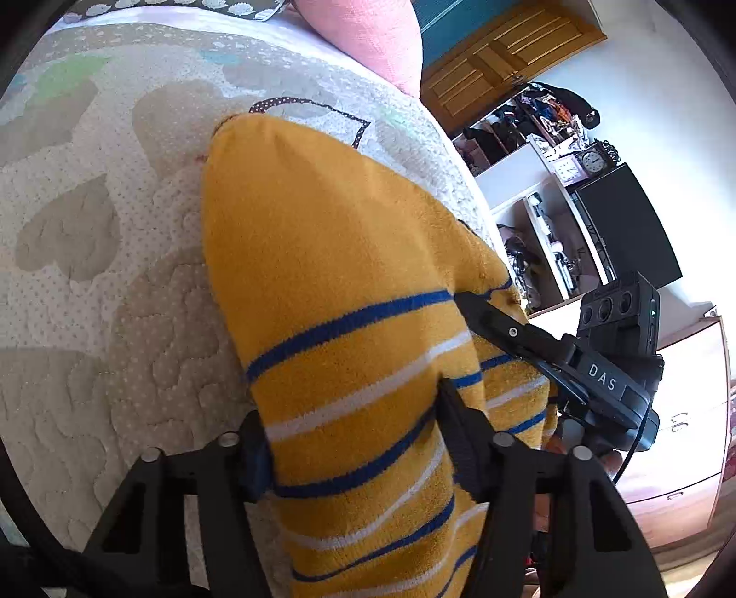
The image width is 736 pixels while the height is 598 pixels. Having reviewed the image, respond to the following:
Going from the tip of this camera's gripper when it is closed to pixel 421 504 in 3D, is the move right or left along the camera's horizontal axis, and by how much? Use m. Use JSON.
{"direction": "right", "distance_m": 0.022}

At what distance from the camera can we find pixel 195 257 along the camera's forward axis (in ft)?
0.400

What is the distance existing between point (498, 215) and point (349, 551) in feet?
5.489

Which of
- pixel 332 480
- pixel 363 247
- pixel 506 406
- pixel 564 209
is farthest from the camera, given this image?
pixel 564 209

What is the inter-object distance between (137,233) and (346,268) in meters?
0.111

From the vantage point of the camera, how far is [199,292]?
119mm

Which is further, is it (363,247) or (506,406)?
(506,406)

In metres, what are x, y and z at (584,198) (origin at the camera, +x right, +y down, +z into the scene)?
(1.302, -0.662, 1.217)

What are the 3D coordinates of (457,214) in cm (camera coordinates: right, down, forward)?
(11.0, -11.5, 31.5)

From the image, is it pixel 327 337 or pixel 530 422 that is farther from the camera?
pixel 530 422

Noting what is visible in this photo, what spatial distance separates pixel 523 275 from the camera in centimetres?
138.5

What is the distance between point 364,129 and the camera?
25.6cm

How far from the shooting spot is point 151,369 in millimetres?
94

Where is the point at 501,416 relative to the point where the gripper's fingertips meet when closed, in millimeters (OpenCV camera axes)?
(83, 30, 20)

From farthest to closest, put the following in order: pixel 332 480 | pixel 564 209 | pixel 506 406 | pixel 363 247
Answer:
pixel 564 209 > pixel 506 406 > pixel 363 247 > pixel 332 480

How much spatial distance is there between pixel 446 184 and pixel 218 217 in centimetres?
30.7

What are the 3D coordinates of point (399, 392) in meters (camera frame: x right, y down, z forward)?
(0.011, 0.028, 0.092)

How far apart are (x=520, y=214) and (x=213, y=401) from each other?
169.4cm

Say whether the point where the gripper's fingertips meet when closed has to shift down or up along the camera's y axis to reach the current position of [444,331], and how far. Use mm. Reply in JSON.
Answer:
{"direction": "up", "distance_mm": 26}

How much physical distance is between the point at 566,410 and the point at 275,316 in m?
0.204

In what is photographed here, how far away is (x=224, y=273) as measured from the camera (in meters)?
0.092

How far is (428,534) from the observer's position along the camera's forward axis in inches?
3.42

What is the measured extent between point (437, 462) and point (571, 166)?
200.0 cm

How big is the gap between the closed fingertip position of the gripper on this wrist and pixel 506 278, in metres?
0.125

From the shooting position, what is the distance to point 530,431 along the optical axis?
0.151m

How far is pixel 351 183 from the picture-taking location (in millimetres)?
118

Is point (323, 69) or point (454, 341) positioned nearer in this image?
point (454, 341)
